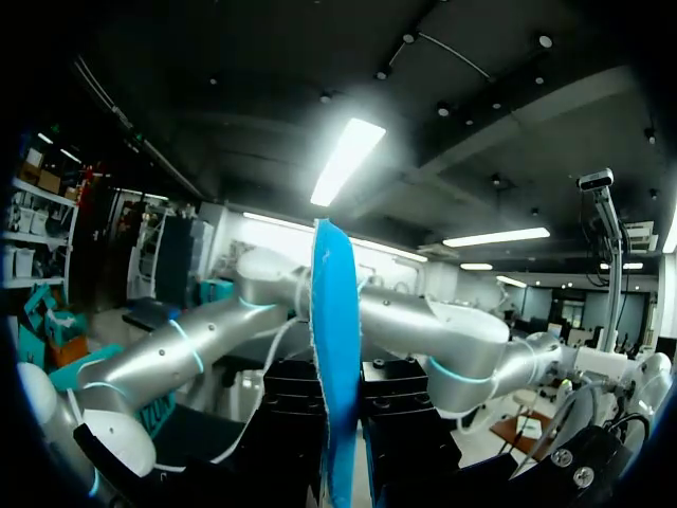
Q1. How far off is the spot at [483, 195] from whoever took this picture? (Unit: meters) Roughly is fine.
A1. Maybe 2.82 m.

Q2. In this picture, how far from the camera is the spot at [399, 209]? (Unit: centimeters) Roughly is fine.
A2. 425 cm.

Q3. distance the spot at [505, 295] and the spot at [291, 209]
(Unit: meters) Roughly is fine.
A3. Close to 6.18 m.

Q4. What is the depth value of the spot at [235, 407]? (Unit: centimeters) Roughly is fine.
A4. Close to 104 cm.

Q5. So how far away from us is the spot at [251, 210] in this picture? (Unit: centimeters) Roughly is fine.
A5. Estimated at 480 cm.

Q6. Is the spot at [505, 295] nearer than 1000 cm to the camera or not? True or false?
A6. true

